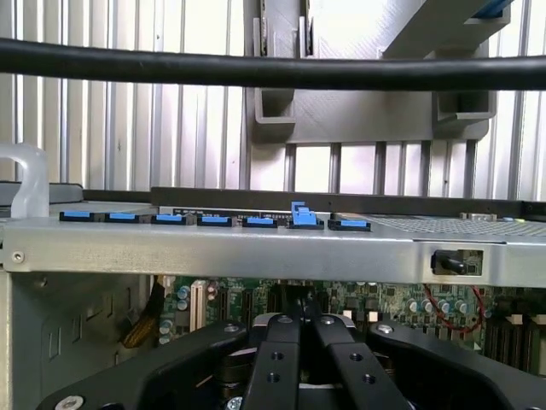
need distance the surface at (221, 36) to the surface at (231, 104)
Measure in metres. Roughly is fine. 0.06 m
Give the depth of the surface at (425, 290) relative to the camera. Measure in metres. Roughly is fine. 0.28 m
Which is closest to the camera between the surface at (72, 375) and the surface at (439, 47)? The surface at (72, 375)
What distance separates the surface at (231, 104) from the camera (metres)? Roughly is fine. 0.29 m
What is the distance between the surface at (501, 305) and the surface at (439, 47), measured point to point (metres)? Roughly is fine. 0.22 m
How much is the distance from the surface at (425, 290) to the surface at (143, 330) (metres)? Roughly is fine. 0.22 m
I'd like to know which is nearer the camera: the surface at (143, 330) or the surface at (501, 305). The surface at (143, 330)
